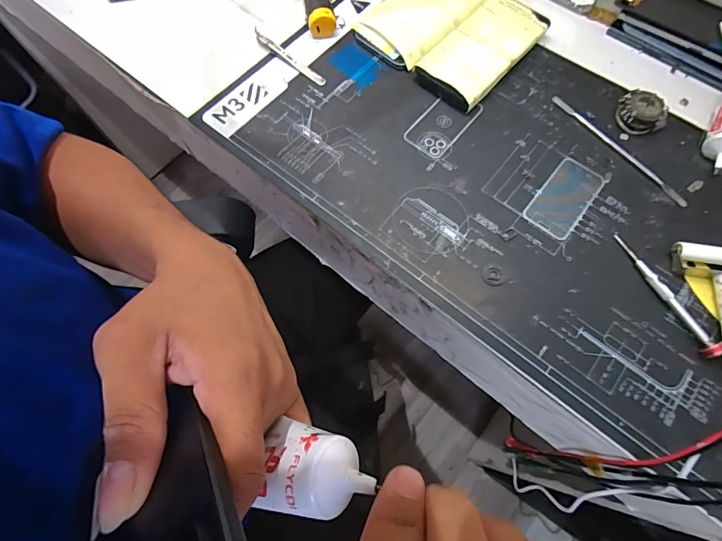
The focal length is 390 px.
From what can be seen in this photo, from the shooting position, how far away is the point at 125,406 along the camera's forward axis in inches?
5.86

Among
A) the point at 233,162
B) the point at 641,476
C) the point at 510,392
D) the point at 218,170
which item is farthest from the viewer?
the point at 218,170

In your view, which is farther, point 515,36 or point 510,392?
point 515,36

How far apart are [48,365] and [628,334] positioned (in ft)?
1.351

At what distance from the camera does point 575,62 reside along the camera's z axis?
44.3cm

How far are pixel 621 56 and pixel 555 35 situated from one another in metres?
0.078

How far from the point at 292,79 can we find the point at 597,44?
0.356m

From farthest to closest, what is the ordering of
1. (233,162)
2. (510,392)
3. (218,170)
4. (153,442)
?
(218,170) → (233,162) → (510,392) → (153,442)

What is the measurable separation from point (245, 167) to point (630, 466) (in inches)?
17.17

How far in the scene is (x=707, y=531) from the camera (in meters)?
0.304

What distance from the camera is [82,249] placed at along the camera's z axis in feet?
0.964

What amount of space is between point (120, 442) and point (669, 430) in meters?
0.371

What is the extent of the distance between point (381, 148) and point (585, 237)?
8.48 inches

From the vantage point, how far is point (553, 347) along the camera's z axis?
0.327 metres

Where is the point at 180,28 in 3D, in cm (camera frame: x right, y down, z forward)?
(-22.1, -29.6, 47.5)

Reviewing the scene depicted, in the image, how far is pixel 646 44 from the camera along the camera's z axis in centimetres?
44.5

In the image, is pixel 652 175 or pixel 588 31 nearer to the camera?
pixel 652 175

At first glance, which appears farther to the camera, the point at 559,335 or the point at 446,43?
the point at 446,43

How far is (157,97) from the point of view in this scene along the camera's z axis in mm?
425

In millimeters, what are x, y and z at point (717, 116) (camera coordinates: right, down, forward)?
(365, -157, 397)

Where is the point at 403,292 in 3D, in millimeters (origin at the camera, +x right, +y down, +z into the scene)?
(40, 21, 368)

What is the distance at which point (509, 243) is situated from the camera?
1.193 ft

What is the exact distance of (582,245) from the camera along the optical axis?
1.190ft
